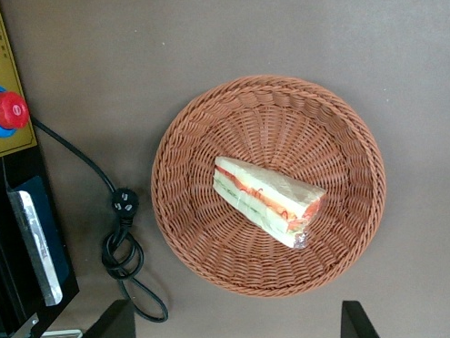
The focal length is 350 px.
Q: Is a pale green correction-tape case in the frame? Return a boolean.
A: False
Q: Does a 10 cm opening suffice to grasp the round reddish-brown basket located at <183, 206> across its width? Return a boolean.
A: False
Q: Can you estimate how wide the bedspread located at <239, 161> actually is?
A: I can't find the bedspread in this picture.
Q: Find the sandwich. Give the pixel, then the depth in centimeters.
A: <266, 201>, 39.4 cm
